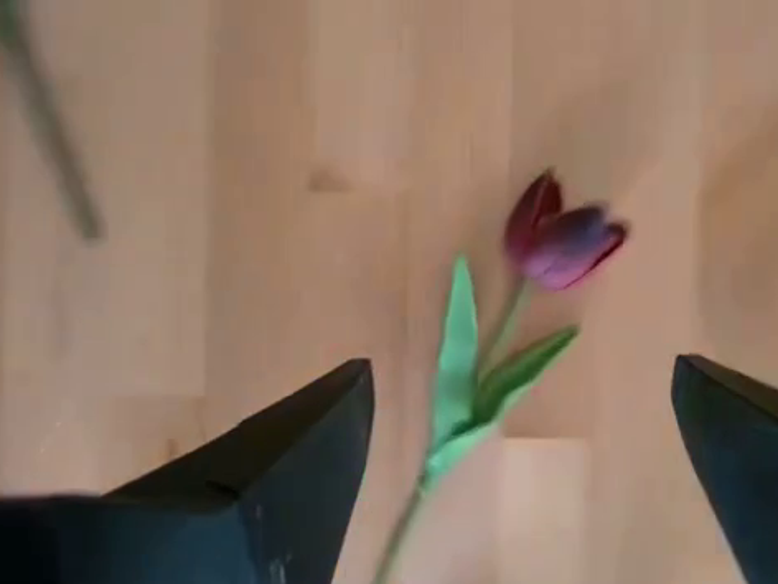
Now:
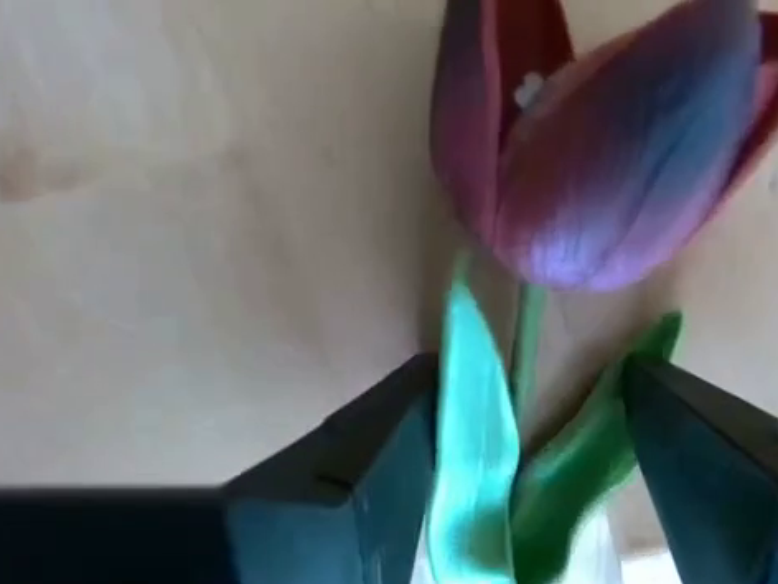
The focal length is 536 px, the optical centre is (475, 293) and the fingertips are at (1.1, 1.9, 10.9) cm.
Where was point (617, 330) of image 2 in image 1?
[554, 323]
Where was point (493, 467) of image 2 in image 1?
[472, 348]
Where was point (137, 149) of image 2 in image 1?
[369, 180]
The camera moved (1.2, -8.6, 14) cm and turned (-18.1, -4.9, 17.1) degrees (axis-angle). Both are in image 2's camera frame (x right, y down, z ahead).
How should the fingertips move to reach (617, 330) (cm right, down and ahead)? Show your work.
In image 1: (554, 323)
Lens distortion: small
Without the rotation = (554, 323) rotated by (18.1, 4.9, -17.1) degrees = (585, 118)
Disparity in y = 118 − 330 = -212 px
Pixels from centre = 118 − 293 = -175 px
Depth = (focal length × move down − pixels from centre × move ahead) ÷ disparity = (536 × (-8.6) − (-175) × 14) ÷ (-212) = (-4609.6 − (-2450)) ÷ (-212) = -2159.6 ÷ (-212) = 10.2 cm
Right of the camera = (x − centre x) × depth ÷ focal length = (617 − 475) × 10.2 ÷ 536 = 2.7 cm
Down from the camera = (y − centre y) × depth ÷ focal length = (330 − 293) × 10.2 ÷ 536 = 0.7 cm
From the fingertips = (right, down, depth) − fingertips = (2.7, 0.7, 10.2) − (1.1, 1.9, 10.9) = (1.6, -1.2, -0.7) cm
Between the fingers? maybe
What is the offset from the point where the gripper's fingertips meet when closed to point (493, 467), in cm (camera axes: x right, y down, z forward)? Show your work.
In image 1: (472, 348)
Lens distortion: small
Without the rotation = (472, 348) rotated by (18.1, 4.9, -17.1) degrees = (509, 170)
Disparity in y = 170 − 467 = -297 px
Pixels from centre = 170 − 293 = -123 px
Depth = (focal length × move down − pixels from centre × move ahead) ÷ disparity = (536 × (-8.6) − (-123) × 14) ÷ (-297) = (-4609.6 − (-1722)) ÷ (-297) = -2887.6 ÷ (-297) = 9.7 cm
Right of the camera = (x − centre x) × depth ÷ focal length = (493 − 475) × 9.7 ÷ 536 = 0.3 cm
Down from the camera = (y − centre y) × depth ÷ focal length = (467 − 293) × 9.7 ÷ 536 = 3.1 cm
From the fingertips = (right, down, depth) − fingertips = (0.3, 3.1, 9.7) − (1.1, 1.9, 10.9) = (-0.8, 1.2, -1.2) cm
Between the fingers? yes
